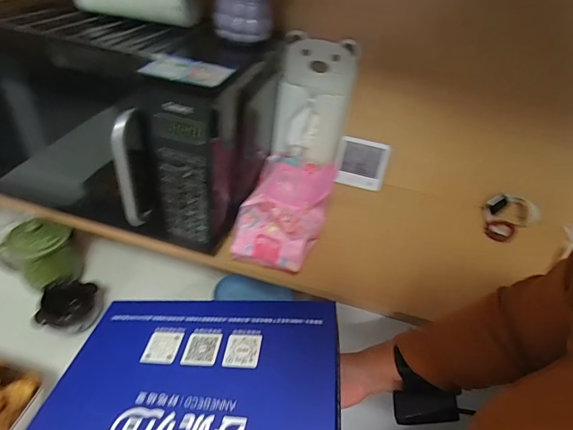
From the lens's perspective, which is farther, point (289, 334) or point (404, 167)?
point (404, 167)

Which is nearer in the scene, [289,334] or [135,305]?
[289,334]

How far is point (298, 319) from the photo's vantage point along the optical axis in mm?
383

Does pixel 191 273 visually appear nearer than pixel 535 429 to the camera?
No

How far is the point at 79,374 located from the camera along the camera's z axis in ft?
1.157

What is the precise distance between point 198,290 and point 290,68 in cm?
46.7

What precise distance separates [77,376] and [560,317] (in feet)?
1.510

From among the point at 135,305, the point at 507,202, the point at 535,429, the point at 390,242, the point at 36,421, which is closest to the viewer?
the point at 535,429

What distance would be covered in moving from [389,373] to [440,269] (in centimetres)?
44.1

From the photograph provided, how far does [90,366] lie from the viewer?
1.185 ft

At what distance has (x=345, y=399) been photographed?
500mm

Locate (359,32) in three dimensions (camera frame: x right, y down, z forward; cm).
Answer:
(12.7, -31.6, 64.2)

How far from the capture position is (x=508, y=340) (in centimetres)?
39.2

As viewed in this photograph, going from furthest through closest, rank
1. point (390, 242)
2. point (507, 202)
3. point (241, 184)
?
1. point (390, 242)
2. point (507, 202)
3. point (241, 184)

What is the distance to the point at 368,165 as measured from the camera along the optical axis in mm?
765

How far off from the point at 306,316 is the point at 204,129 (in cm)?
23.7

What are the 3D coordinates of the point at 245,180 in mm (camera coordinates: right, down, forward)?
(-71, -59, 642)

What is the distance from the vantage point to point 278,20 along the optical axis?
0.653 meters

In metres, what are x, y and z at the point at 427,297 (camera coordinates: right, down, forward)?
(0.327, 0.192, 0.864)

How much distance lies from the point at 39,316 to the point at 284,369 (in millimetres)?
446

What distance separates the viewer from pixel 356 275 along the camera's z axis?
87.0cm

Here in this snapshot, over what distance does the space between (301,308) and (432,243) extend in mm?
543

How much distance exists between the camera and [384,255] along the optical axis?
0.861 metres
